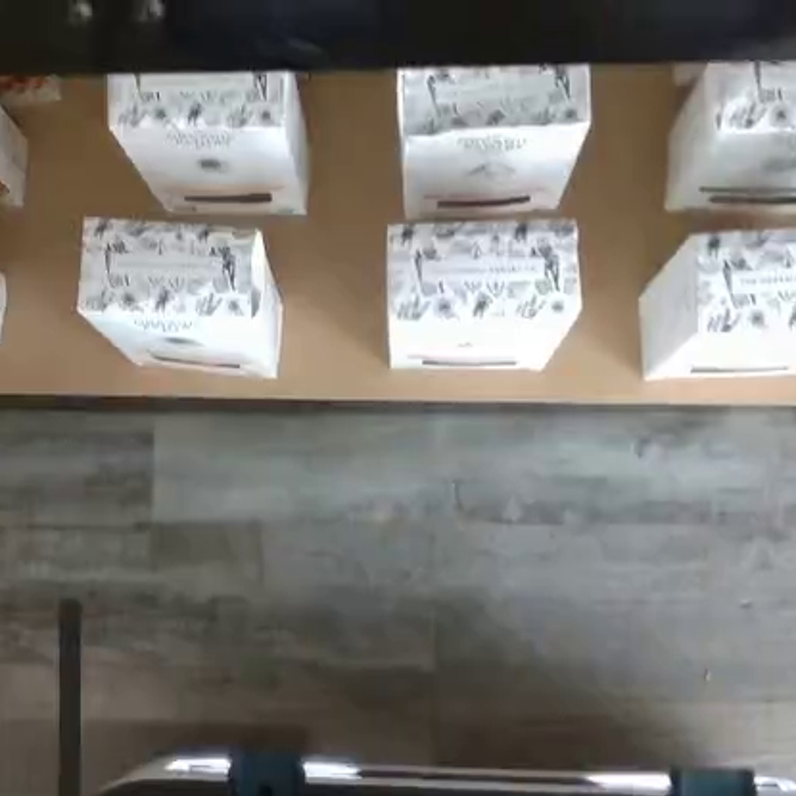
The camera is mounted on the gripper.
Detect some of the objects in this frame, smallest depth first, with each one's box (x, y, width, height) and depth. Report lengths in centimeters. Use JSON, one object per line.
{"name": "white patterned box", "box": [387, 221, 194, 149], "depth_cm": 75.0}
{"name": "white patterned box", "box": [79, 219, 203, 159], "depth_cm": 77.8}
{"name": "white patterned box", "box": [397, 65, 194, 154], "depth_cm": 78.4}
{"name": "white patterned box", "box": [107, 71, 202, 144], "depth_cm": 83.0}

